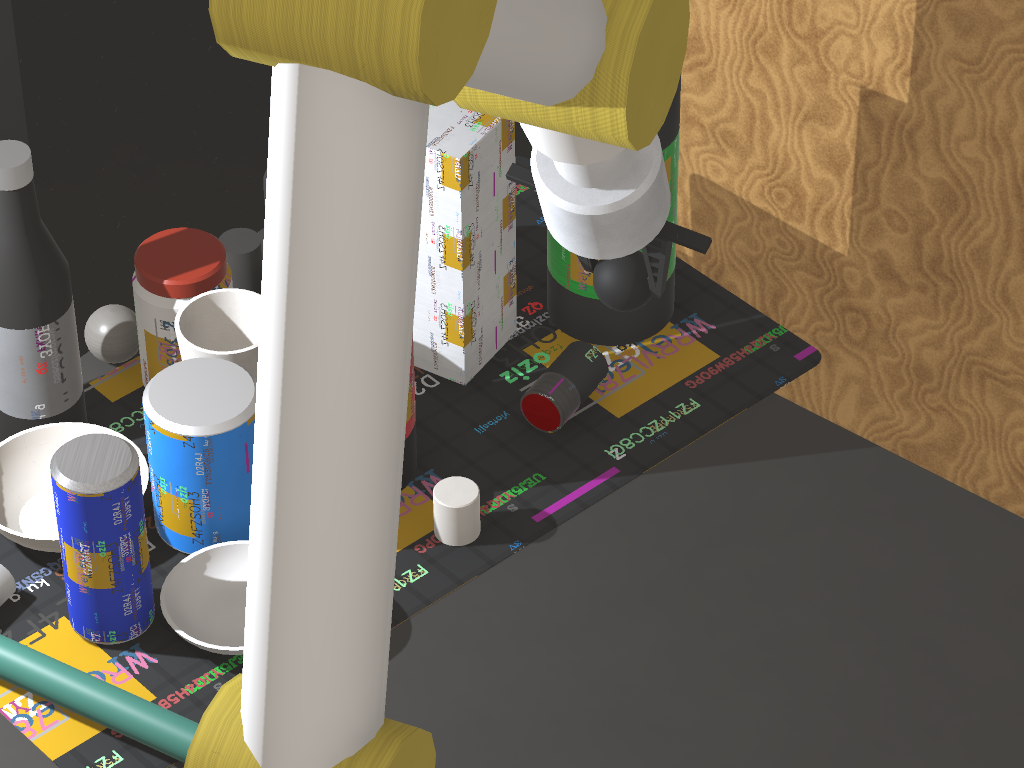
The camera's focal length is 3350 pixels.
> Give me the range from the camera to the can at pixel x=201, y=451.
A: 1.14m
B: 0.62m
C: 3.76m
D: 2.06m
D: 2.06m
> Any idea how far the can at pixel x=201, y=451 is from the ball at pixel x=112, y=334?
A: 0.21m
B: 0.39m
A: 0.21m
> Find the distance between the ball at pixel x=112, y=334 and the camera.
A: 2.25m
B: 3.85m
A: 2.25m
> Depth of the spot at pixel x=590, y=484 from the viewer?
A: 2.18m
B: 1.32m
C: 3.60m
A: 2.18m
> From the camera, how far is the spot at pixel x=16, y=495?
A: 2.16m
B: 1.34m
A: 2.16m
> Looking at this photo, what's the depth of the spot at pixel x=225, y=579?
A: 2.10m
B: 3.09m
A: 2.10m
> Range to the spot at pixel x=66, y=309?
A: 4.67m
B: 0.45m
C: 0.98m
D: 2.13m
D: 2.13m
